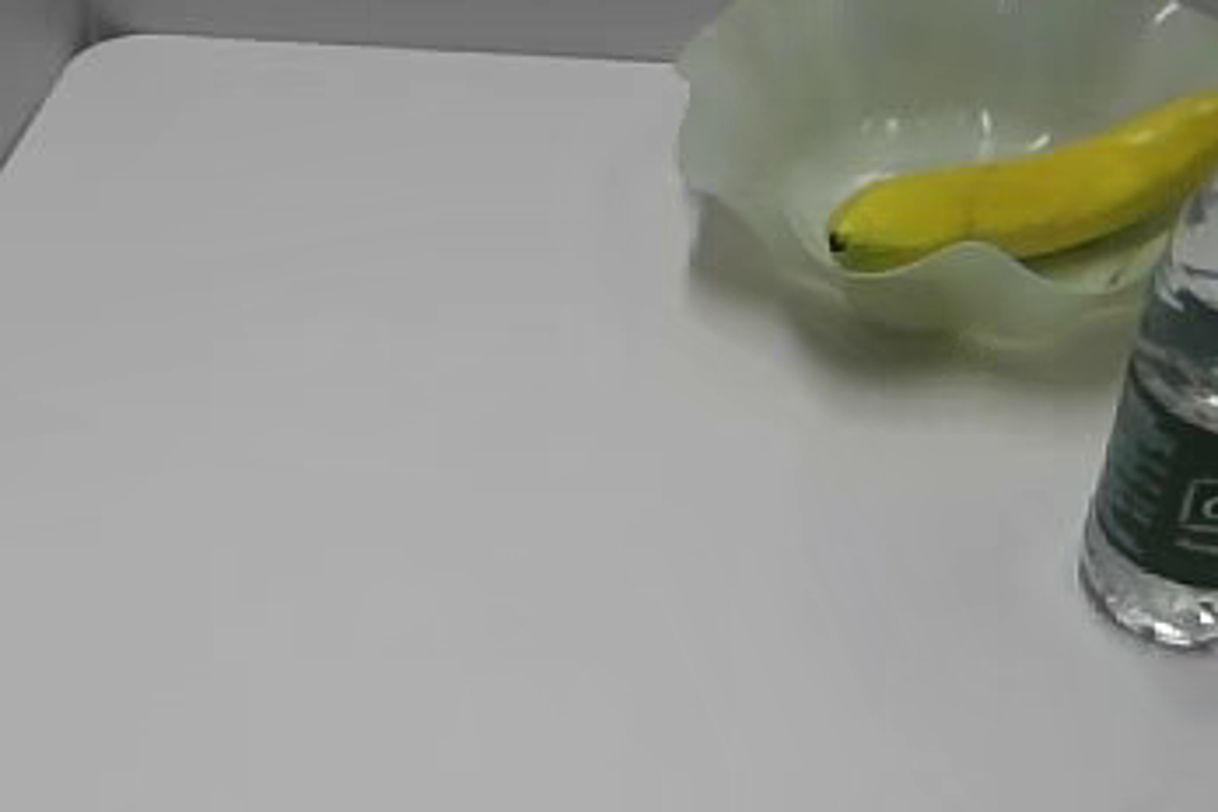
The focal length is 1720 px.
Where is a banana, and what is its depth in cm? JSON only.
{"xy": [1062, 197], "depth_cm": 58.2}
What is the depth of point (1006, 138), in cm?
65.6
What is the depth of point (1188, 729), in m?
0.467
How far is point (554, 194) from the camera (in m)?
0.639
